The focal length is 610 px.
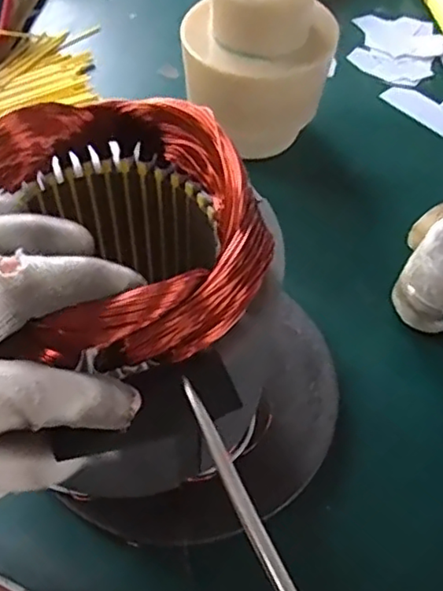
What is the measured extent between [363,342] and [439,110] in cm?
25.4

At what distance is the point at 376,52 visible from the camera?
60.9 cm

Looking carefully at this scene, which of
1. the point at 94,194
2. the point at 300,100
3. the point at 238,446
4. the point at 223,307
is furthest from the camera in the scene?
the point at 300,100

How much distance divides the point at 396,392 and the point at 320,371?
0.049m

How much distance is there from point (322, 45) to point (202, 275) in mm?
297

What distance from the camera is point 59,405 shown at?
7.61 inches

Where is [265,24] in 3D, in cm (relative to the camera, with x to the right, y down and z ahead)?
(2.8, -18.2, 44.2)

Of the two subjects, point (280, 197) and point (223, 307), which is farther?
point (280, 197)

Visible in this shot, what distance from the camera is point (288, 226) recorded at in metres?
0.473

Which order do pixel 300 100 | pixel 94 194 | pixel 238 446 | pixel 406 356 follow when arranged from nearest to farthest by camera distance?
1. pixel 94 194
2. pixel 238 446
3. pixel 406 356
4. pixel 300 100

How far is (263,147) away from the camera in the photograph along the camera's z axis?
1.658ft

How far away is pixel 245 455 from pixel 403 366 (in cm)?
12.4

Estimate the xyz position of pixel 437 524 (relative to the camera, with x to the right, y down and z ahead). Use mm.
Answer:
(120, 128, 342)

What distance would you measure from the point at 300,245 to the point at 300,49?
0.137 meters

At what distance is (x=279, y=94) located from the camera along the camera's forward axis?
1.508 feet

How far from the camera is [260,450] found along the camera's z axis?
0.356 m

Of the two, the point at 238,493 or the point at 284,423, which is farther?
the point at 284,423

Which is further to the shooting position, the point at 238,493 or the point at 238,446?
the point at 238,446

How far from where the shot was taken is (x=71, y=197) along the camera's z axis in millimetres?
307

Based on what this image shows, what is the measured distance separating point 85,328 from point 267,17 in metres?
0.305

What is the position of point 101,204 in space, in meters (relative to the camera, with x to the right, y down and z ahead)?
(-0.062, -0.046, 0.314)

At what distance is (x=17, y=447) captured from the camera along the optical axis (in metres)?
0.213

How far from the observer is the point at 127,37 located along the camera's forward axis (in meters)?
0.628
